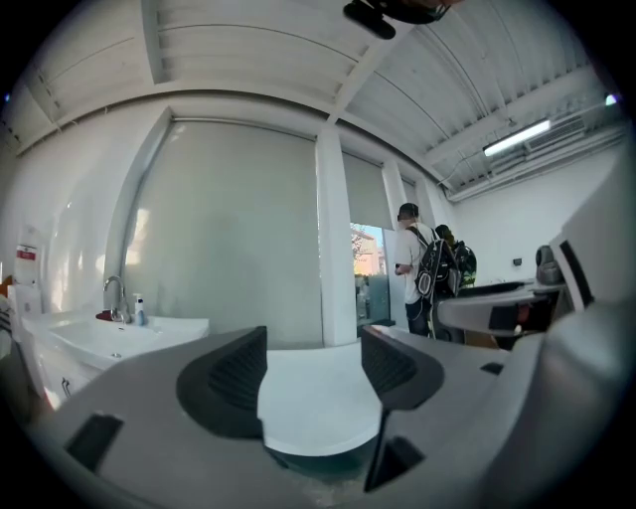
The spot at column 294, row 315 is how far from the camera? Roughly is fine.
108 cm.

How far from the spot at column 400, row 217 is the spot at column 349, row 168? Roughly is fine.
83 cm.

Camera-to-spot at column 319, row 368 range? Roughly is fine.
71 cm.

